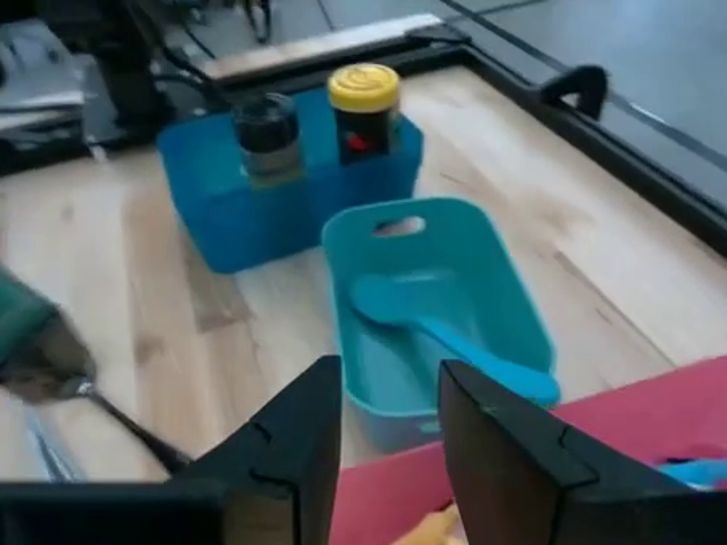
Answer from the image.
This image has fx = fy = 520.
How much more must the gripper move forward for its fingers to be level with the blue spoon located at 381,297? Use a full sentence.

To be level with the blue spoon located at 381,297, the gripper must still advance 0.229 m.

Is the blue spoon located at 381,297 on the gripper's line, within 0.049 m?

no

